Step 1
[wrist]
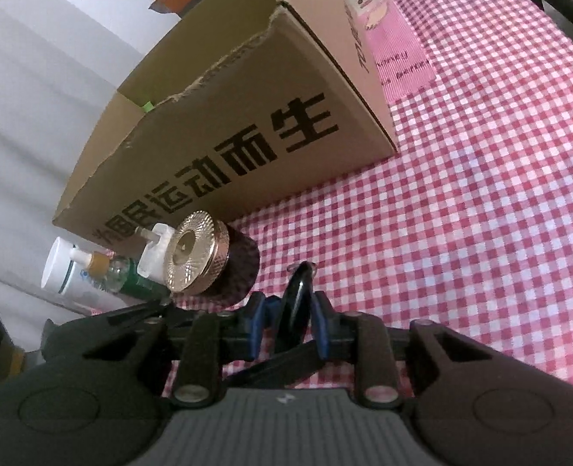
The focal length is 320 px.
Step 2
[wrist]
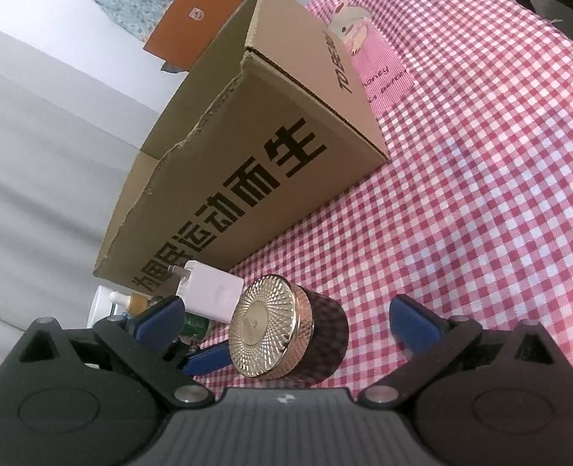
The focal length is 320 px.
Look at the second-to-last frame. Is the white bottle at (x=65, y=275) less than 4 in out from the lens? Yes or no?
No
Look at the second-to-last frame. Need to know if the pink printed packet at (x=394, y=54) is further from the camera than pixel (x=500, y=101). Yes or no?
Yes
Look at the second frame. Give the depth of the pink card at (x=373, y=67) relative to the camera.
The depth of the pink card at (x=373, y=67) is 9.8 in.
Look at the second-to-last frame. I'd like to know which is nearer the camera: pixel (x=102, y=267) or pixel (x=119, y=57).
Depth-wise, of pixel (x=102, y=267) and pixel (x=119, y=57), the nearer is pixel (x=102, y=267).
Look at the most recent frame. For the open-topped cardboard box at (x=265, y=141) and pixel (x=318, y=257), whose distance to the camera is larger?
Of the pair the open-topped cardboard box at (x=265, y=141) and pixel (x=318, y=257), the one farther out is pixel (x=318, y=257).
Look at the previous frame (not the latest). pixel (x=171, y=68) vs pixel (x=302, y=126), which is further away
Depth comparison of pixel (x=171, y=68) and pixel (x=302, y=126): the farther is pixel (x=171, y=68).
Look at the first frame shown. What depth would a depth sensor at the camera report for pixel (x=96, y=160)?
The distance from the camera to pixel (x=96, y=160) is 12.9 in.
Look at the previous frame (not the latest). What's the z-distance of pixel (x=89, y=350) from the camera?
The camera is separated from pixel (x=89, y=350) by 2.6 in.
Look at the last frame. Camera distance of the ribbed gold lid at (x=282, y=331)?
From where the picture was taken, the ribbed gold lid at (x=282, y=331) is about 5.8 in away.
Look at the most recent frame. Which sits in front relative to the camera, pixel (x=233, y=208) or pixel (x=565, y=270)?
Pixel (x=233, y=208) and pixel (x=565, y=270) differ in depth, and the closer of them is pixel (x=565, y=270).
